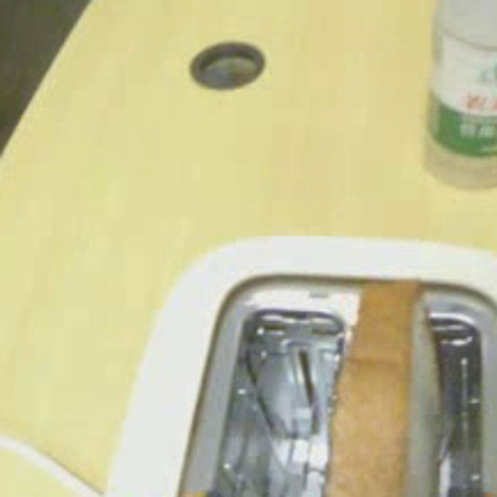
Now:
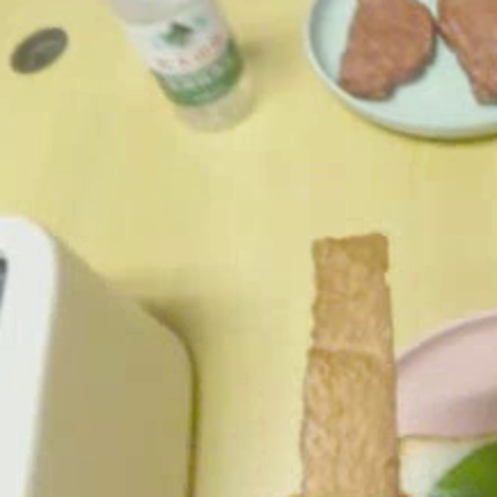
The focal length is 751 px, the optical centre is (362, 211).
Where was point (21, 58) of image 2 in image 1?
[203, 70]
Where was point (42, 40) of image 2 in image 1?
[228, 54]
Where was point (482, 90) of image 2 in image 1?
out of view
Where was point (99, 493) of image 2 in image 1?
out of view
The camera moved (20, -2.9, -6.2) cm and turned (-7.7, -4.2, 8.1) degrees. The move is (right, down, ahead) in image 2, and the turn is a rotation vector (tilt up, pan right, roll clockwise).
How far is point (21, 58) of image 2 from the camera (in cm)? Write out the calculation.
Same point in image 1: (203, 70)
Lens distortion: too large to triangulate
Depth by eye ≈ 61.2 cm
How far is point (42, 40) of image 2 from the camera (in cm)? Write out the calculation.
Same point in image 1: (228, 54)
Lens distortion: too large to triangulate
Depth by eye ≈ 62.3 cm
